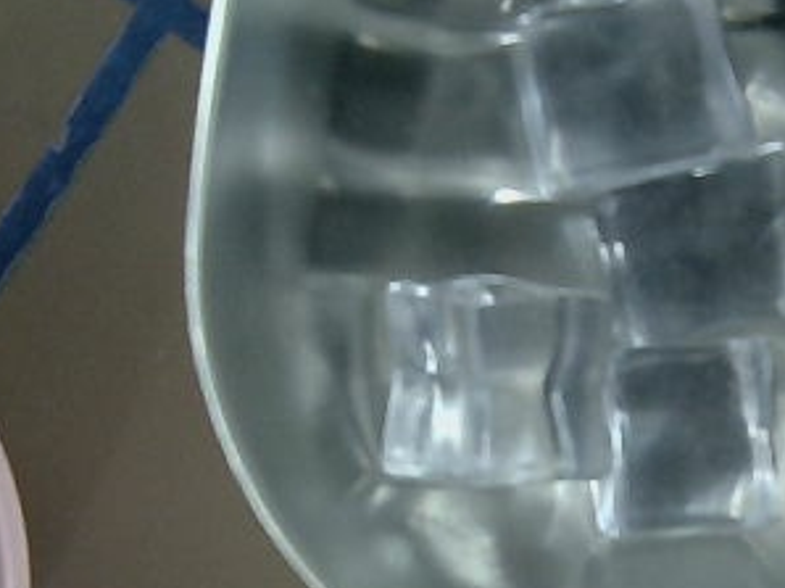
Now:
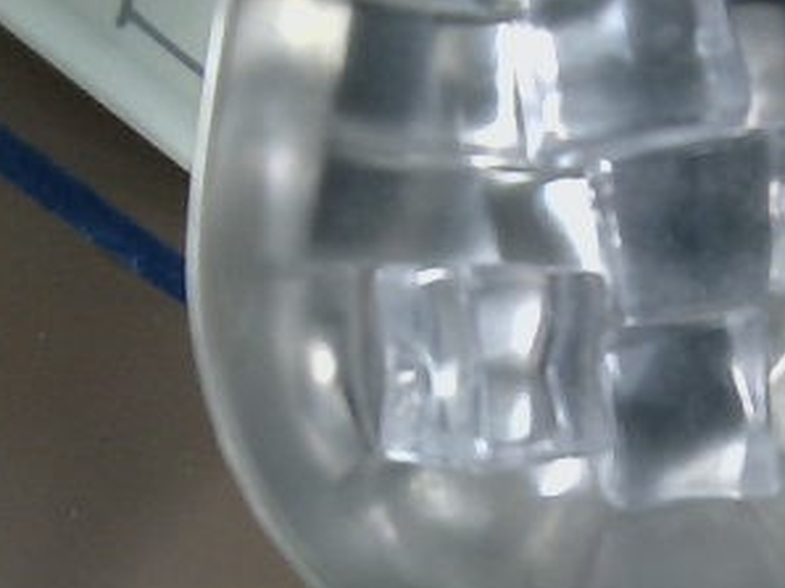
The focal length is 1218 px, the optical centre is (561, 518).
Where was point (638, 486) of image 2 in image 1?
moved
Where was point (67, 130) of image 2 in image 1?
hidden
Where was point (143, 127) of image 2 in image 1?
hidden
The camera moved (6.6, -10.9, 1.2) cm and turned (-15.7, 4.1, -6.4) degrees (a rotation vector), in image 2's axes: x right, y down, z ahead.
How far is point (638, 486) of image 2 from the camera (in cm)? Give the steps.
Match in image 1: it moved, so can't triangulate
Estimated depth ≈ 13.7 cm
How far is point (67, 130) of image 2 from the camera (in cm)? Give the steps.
Match in image 1: hidden, so can't triangulate
Estimated depth ≈ 27.0 cm
